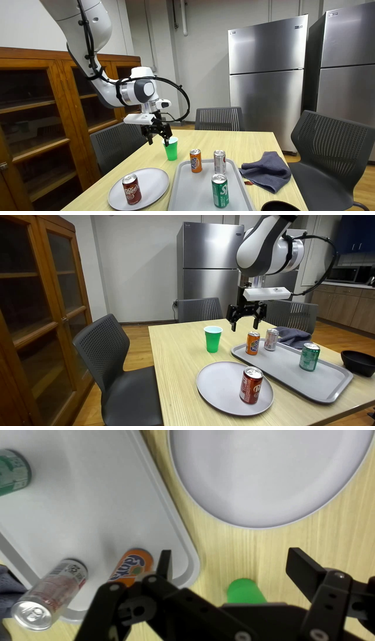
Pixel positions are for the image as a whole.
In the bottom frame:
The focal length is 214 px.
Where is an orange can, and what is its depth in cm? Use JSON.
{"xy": [131, 567], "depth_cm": 30.6}
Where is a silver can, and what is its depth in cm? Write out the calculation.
Pixel: (53, 594)
Endpoints: (38, 581), (65, 608)
Size in the image = √((65 - 38)² + (608 - 581)²) = 38 px
Real size ≈ 5.5 cm
Depth = focal length · real size / size in the image = 214 · 5.5 / 38 = 31.0 cm
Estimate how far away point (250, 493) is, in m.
0.319
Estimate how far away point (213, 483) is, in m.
0.314
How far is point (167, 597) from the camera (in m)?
0.093
